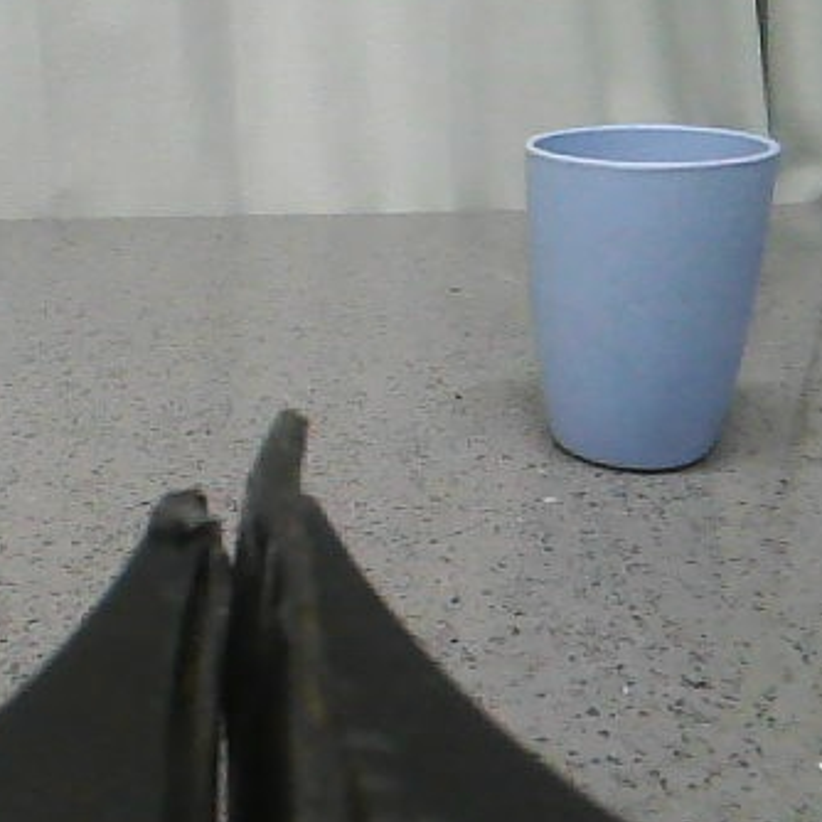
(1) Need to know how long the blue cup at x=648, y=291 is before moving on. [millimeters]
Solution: 123
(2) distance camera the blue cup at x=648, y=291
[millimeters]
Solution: 374
